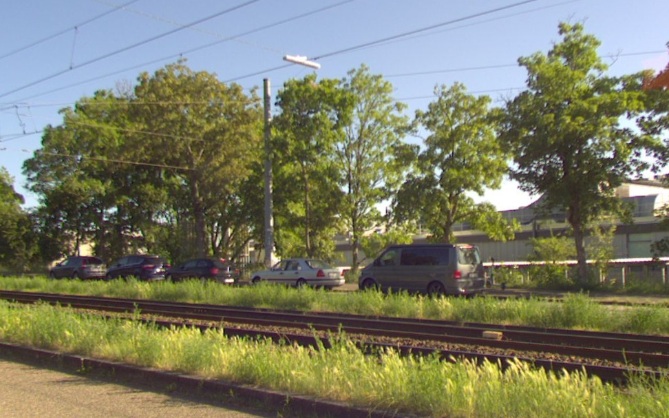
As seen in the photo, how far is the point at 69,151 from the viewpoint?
4772 centimetres

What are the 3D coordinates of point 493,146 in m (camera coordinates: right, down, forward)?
(7.44, -2.81, 32.15)

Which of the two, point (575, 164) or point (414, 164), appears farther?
point (414, 164)

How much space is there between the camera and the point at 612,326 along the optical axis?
12.5m

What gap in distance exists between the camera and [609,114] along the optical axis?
80.5ft

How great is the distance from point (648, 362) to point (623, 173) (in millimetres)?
16989

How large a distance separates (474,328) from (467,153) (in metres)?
22.3

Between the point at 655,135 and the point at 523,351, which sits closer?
the point at 523,351

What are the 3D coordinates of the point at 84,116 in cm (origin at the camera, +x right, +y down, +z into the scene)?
(-1936, -690, 5381)

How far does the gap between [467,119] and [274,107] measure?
10.4 m

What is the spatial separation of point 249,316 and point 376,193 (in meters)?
23.8

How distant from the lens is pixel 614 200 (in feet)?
85.3

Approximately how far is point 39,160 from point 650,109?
124ft

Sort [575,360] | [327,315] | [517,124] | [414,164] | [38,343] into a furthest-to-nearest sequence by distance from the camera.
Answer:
[414,164]
[517,124]
[327,315]
[38,343]
[575,360]

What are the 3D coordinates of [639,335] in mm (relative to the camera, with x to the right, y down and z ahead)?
(5167, 2082, 11487)

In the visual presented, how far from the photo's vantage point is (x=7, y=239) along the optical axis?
207ft

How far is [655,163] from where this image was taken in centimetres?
2603

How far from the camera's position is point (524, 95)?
2592 centimetres

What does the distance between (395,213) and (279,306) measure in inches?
691

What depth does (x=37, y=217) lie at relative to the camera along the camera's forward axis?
6492 cm

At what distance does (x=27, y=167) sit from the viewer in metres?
47.9

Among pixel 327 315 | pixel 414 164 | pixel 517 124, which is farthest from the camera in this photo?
pixel 414 164
